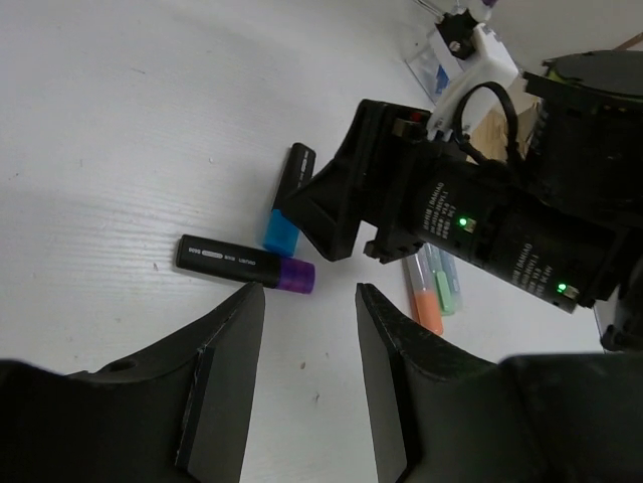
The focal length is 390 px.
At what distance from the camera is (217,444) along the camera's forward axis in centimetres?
8.5

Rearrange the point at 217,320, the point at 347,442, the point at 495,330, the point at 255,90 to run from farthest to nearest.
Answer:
the point at 495,330
the point at 255,90
the point at 347,442
the point at 217,320

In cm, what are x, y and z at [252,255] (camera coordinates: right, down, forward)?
(-5.3, 0.6, 28.8)

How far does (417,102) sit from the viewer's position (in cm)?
49.4

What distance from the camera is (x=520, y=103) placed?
1.844ft

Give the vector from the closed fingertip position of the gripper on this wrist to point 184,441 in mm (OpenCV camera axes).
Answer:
(-18, 17, -83)

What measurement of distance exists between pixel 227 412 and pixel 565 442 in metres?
0.081

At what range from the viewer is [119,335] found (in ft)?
0.776

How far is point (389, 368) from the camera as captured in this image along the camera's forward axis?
76 millimetres

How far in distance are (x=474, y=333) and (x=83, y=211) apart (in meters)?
0.392

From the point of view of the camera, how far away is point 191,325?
10.1 cm

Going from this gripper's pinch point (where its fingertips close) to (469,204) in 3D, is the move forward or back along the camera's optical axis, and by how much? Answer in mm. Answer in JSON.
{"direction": "forward", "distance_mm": 68}

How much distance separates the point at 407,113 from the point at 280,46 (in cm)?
21.2

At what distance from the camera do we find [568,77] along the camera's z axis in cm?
15.3

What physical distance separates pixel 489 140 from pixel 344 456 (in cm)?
44.7

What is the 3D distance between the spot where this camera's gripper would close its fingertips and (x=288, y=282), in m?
0.152

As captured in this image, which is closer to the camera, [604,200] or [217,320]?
[217,320]

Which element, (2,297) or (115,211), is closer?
(2,297)

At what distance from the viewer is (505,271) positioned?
0.213 metres

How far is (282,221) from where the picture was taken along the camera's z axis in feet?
1.020

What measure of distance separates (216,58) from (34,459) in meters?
0.352

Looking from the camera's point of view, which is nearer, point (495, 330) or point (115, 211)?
point (115, 211)

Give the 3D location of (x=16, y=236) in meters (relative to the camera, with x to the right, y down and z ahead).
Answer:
(-0.174, -0.006, 0.220)

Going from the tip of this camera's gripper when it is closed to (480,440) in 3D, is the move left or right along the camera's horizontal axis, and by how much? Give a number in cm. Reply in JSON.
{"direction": "right", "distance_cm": 2.3}

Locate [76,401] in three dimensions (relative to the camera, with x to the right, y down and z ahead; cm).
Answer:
(-2.7, 1.7, 4.3)

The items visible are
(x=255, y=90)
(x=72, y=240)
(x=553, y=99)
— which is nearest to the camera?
(x=553, y=99)

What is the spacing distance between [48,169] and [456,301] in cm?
37.2
